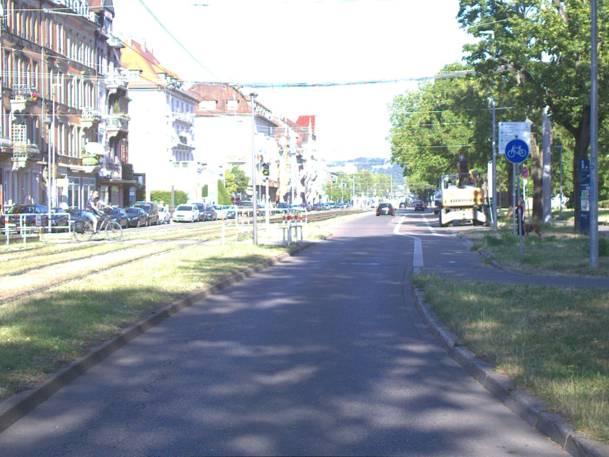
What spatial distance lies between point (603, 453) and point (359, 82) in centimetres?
5320

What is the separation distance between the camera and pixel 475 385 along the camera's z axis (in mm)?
11285

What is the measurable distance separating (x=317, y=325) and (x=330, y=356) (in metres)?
3.17

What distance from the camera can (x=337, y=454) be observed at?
26.9ft

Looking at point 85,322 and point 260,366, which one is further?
point 85,322

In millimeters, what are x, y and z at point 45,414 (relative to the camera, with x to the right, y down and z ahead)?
(-1897, 1350, 9532)

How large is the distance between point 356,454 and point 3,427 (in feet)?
7.58

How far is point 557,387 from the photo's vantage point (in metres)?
10.0

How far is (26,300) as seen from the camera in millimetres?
17416

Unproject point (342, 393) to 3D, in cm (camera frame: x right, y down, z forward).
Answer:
(31, 134, 1065)

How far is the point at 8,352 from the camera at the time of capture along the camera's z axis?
11.4 metres

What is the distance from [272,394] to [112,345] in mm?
2887

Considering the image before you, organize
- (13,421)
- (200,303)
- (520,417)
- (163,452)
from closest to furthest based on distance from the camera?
(163,452) < (13,421) < (520,417) < (200,303)

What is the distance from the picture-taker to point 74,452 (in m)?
8.18

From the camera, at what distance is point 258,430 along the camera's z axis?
8.99m

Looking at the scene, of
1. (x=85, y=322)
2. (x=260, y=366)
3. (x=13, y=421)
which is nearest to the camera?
(x=13, y=421)

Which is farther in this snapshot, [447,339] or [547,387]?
[447,339]

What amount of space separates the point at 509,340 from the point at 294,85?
48.7 metres

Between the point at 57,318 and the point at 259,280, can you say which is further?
the point at 259,280

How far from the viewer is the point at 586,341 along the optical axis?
13.3 m

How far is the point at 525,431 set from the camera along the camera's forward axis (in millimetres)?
9104

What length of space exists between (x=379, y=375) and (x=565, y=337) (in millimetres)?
2675

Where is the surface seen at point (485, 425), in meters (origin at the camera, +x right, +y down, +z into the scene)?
(1.29, 1.40, 9.34)
